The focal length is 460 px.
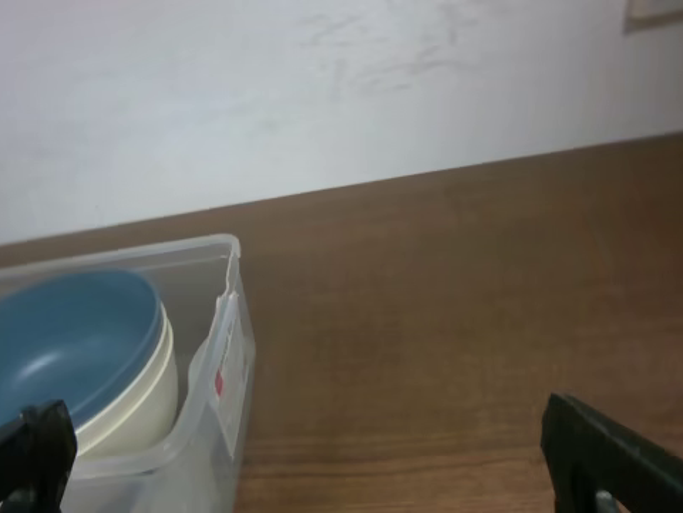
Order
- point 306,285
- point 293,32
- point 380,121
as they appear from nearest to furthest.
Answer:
point 306,285 < point 293,32 < point 380,121

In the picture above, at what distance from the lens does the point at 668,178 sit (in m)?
0.53

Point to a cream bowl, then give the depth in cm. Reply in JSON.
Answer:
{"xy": [154, 385], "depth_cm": 25.3}

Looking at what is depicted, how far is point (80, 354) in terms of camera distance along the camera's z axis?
0.34m

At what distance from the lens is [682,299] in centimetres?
36.2

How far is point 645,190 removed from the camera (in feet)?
1.68

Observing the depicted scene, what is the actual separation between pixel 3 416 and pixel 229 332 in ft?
0.63

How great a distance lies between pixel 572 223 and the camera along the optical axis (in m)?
0.47

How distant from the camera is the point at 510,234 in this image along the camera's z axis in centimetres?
47.3

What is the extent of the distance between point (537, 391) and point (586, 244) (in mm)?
192

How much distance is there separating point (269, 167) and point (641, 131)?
1.595 feet

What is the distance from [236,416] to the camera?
0.28 meters

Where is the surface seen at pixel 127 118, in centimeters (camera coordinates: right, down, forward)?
(-28.0, -18.0, 57.6)

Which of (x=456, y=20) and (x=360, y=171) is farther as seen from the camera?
(x=360, y=171)

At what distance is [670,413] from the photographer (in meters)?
0.28

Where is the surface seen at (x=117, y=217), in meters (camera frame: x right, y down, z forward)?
(-0.328, -0.057, 0.644)

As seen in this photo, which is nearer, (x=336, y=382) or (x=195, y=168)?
(x=336, y=382)

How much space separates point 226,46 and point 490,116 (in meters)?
0.34
